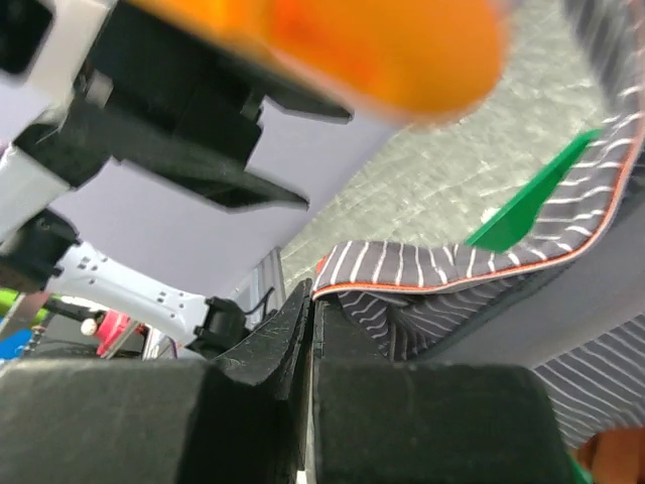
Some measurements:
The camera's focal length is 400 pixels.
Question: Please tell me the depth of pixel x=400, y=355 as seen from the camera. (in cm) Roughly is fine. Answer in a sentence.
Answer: Pixel x=400, y=355 lies at roughly 15 centimeters from the camera.

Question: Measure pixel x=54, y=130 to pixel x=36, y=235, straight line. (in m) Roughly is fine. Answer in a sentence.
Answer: The vector from pixel x=54, y=130 to pixel x=36, y=235 has a length of 0.24 meters.

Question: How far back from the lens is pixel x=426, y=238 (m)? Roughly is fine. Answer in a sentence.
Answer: Pixel x=426, y=238 sits 0.55 meters from the camera.

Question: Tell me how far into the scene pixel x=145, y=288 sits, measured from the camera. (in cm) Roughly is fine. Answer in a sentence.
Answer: The estimated depth of pixel x=145, y=288 from the camera is 53 centimeters.

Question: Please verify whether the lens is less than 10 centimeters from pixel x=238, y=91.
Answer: no

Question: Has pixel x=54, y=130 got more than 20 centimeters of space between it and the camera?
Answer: yes

